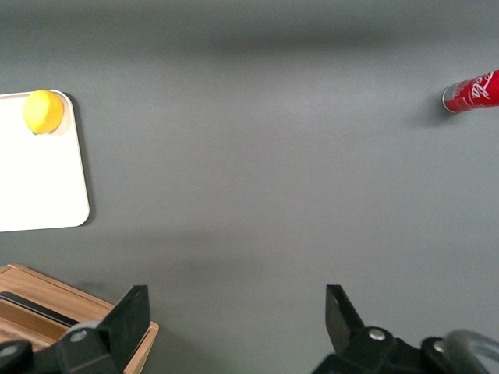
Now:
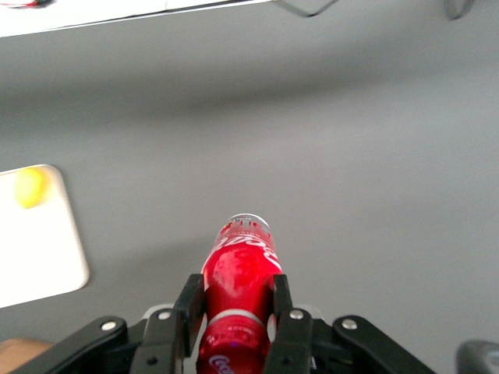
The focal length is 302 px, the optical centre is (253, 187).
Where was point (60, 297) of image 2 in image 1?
[59, 233]
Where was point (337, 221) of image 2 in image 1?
[364, 197]
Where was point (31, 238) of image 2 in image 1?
[37, 167]
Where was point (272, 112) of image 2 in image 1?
[308, 62]
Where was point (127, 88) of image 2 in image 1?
[152, 17]
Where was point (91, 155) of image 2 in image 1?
[106, 87]
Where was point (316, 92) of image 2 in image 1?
[363, 45]
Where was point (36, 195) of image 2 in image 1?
[44, 120]
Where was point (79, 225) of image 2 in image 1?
[85, 161]
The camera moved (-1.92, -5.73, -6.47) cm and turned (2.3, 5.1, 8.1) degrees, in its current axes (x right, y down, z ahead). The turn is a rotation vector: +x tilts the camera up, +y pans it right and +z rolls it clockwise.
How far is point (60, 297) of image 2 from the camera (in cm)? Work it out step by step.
Match in image 1: (59, 233)
Lens distortion: small
Without the rotation = (59, 233) rotated by (-2.3, -5.1, -8.1) degrees = (27, 280)
Shift in x = 27 - 60 = -33 px
Pixels from centre = 27 - 253 = -226 px
Depth = (focal length * move right - pixels from centre * move ahead) / shift = (302 * (-1.92) - (-226) * (-6.47)) / (-33) = (-579.84 - 1462.22) / (-33) = -2042.06 / (-33) = 61.9 cm
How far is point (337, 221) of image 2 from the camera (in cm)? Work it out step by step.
Match in image 1: (364, 197)
Lens distortion: small
Without the rotation = (364, 197) rotated by (-2.3, -5.1, -8.1) degrees = (336, 195)
Shift in y = 195 - 221 = -26 px
Pixels from centre = 195 - 187 = 8 px
Depth = (focal length * move down - pixels from centre * move ahead) / shift = (302 * (-5.73) - 8 * (-6.47)) / (-26) = (-1730.46 - (-51.76)) / (-26) = -1678.7 / (-26) = 64.6 cm
